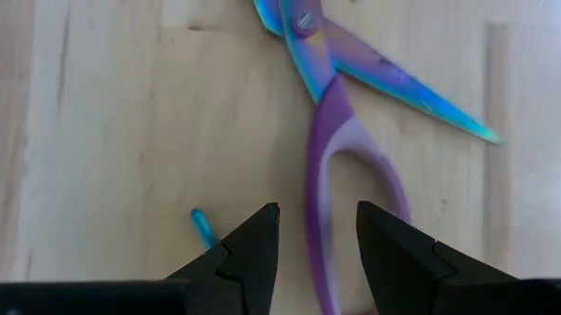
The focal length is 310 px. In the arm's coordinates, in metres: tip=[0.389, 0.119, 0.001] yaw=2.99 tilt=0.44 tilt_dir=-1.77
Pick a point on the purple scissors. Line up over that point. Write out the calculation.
Purple scissors: at (327, 48)
Going straight down, the gripper lands at: (322, 218)
Gap right in the picture ≈ 0.002 m
Gap up in the picture ≈ 0.066 m
Picture right, in the arm's axes = (cos(yaw), sin(yaw)) = (cos(2.99), sin(2.99)) = (-0.989, 0.151)
Picture up, in the arm's axes = (-sin(yaw), cos(yaw)) = (-0.151, -0.989)
Move = gap right × picture right + gap up × picture up = 0.002 × (-0.989, 0.151) + 0.066 × (-0.151, -0.989) = (-0.012, -0.065) m
Target = tip + move = (0.389, 0.119) + (-0.012, -0.065) = (0.377, 0.054) m
Distance to move = √((-0.012)² + (-0.065)²) = 0.066 m
Already lined up (within 0.02 m)? 0.066 ≥ 0.02, so no
